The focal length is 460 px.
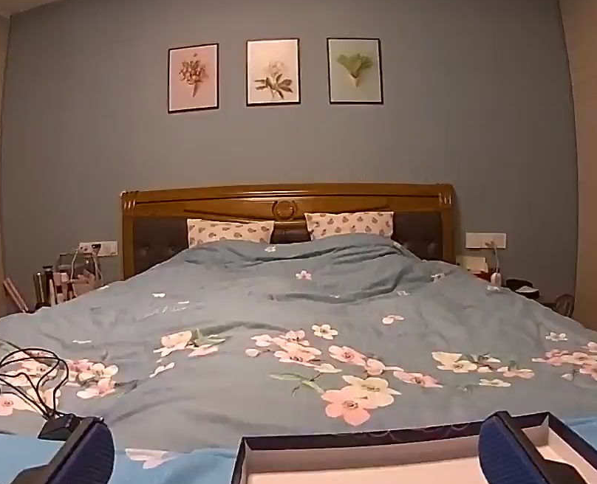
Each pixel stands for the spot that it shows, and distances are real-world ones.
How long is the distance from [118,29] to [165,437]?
261.0 cm

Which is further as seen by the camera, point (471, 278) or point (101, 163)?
point (101, 163)

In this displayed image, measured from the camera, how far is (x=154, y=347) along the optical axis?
3.047 feet

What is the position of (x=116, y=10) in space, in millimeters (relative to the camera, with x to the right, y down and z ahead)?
(-1106, -1460, 2395)

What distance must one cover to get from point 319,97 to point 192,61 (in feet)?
2.458

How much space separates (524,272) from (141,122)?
93.48 inches

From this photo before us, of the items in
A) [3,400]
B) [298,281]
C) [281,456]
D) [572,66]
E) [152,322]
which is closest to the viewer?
[281,456]

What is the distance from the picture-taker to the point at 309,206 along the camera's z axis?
2.341 m

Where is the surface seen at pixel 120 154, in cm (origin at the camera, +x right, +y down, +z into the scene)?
(-101.2, -51.9, 244.6)

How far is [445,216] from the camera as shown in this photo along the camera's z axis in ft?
7.693

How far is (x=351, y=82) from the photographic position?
94.25 inches

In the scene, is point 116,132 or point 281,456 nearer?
point 281,456

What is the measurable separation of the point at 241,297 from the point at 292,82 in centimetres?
152.7

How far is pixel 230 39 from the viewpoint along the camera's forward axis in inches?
94.25

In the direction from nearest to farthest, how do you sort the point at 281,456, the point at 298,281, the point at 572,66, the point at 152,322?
the point at 281,456 → the point at 152,322 → the point at 298,281 → the point at 572,66

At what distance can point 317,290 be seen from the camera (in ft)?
5.290

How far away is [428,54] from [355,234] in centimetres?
116.2

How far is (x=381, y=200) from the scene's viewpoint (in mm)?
2341

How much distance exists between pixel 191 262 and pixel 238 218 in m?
0.405

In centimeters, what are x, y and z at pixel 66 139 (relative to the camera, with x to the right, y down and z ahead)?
(-138.9, -64.7, 244.7)

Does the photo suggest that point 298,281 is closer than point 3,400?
No

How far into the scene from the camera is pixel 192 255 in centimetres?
208.7

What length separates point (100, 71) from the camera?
2.419m
